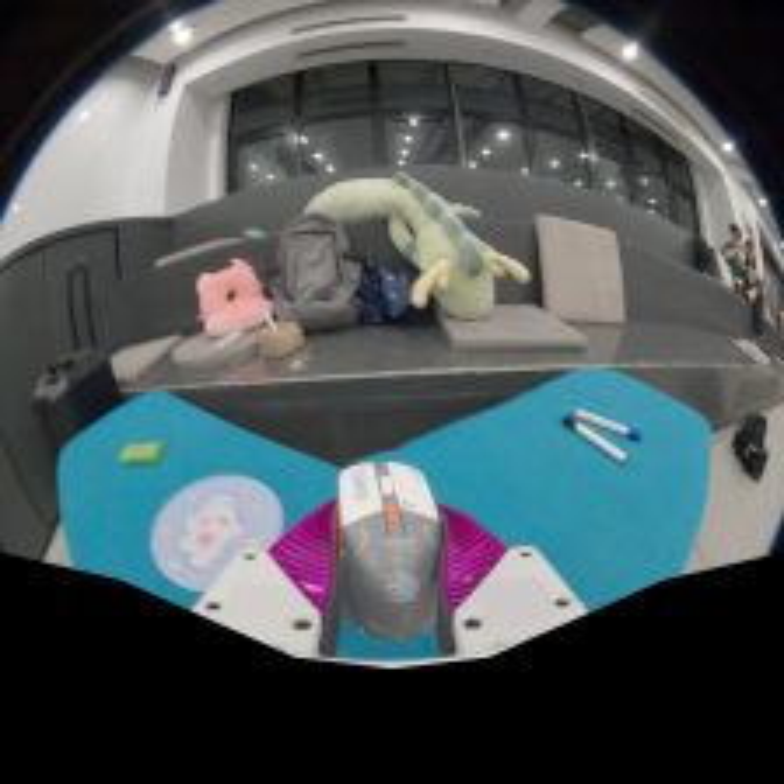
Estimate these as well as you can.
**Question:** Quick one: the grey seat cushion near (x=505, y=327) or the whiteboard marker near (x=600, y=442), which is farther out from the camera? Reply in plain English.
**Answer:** That's the grey seat cushion.

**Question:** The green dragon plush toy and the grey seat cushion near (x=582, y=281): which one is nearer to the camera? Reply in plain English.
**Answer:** It looks like the green dragon plush toy is nearer.

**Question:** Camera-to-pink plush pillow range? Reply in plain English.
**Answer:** Roughly 43.8 inches.

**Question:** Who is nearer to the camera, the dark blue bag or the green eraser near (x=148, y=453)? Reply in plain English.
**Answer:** Pretty sure it's the green eraser.

